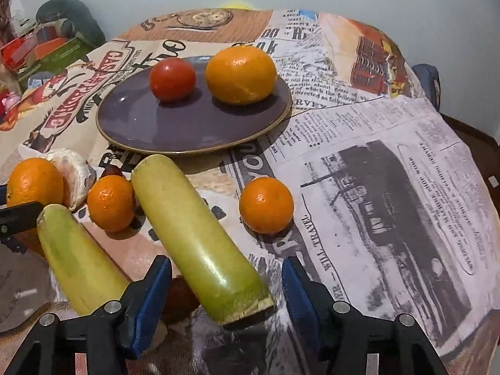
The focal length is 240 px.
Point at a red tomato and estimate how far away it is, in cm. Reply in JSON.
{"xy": [173, 75], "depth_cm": 19.7}
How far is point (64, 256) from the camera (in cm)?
10.4
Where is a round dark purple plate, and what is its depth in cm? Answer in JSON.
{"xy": [197, 124], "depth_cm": 20.3}
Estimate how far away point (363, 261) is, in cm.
12.7
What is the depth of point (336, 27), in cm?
31.8
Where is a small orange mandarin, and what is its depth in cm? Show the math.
Pixel: (266, 202)
Edges: (266, 177), (266, 234)
Apparent size = 234 − 177 = 57 px
Physical size ≈ 3.3 cm
Depth = focal length × physical size / apparent size = 240 × 3.3 / 57 = 13.9 cm
